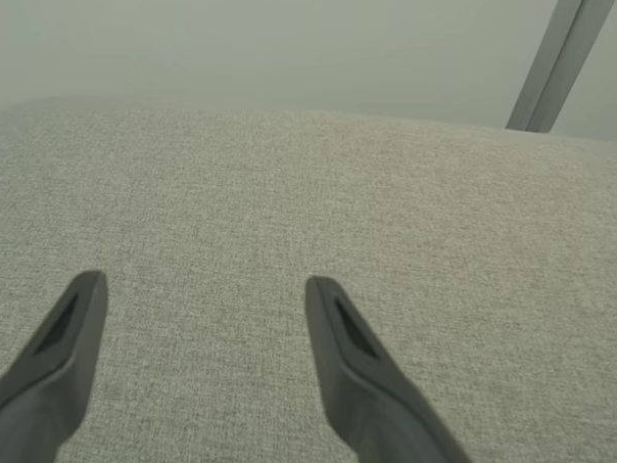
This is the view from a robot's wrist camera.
- the surface at (594, 380) camera range: 234 mm
- measured depth of the surface at (401, 236): 296 mm
- camera-to-surface at (572, 127) distance: 791 mm
- larger camera distance the surface at (167, 240) or the surface at (347, 18): The surface at (347, 18)
- the surface at (549, 406) distance from viewpoint: 220 mm
- viewer distance to the surface at (454, 98): 747 mm
